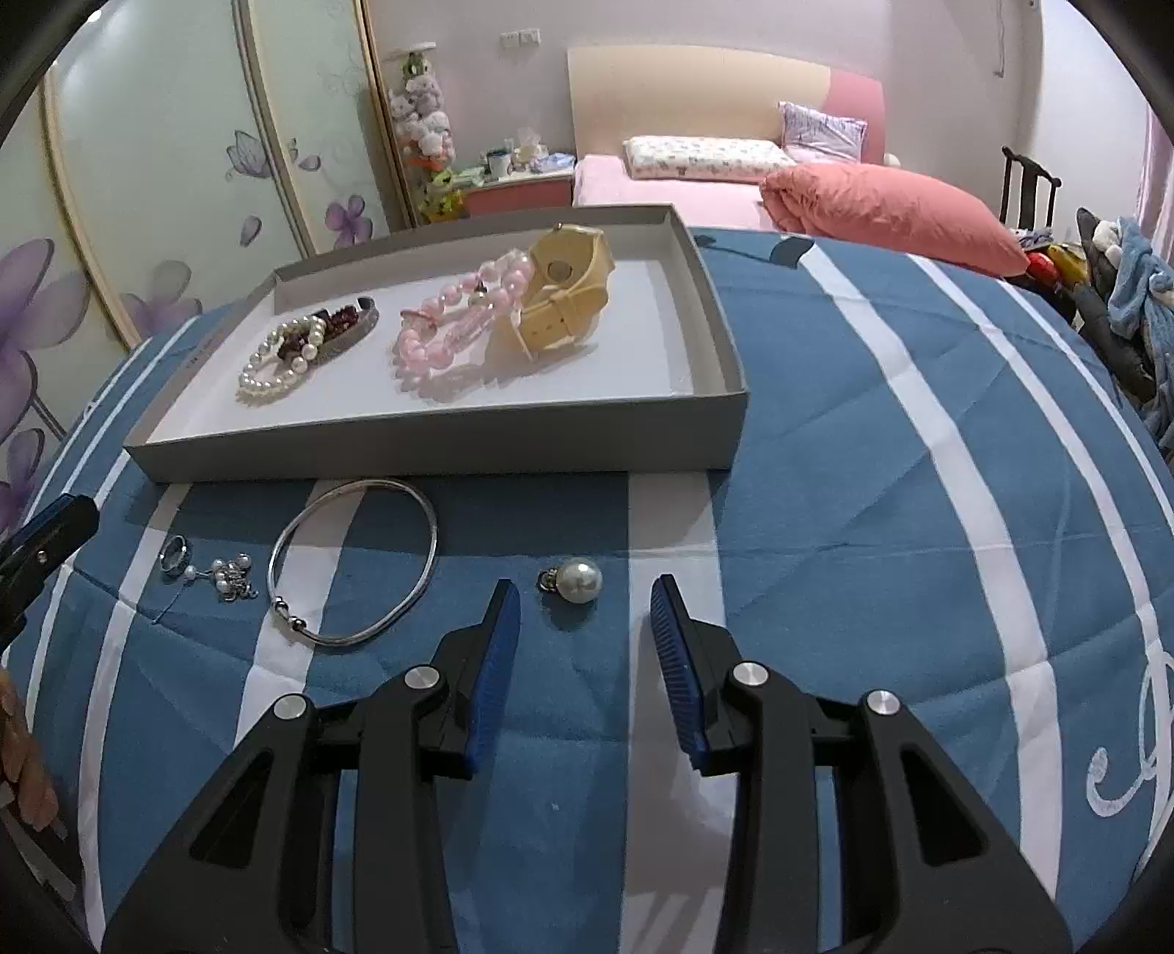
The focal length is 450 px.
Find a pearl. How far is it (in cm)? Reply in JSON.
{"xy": [577, 581], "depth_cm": 12.5}
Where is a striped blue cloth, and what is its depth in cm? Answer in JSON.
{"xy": [939, 518], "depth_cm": 13.2}
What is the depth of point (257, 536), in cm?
15.4
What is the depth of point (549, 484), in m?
0.159
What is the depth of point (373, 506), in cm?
15.9
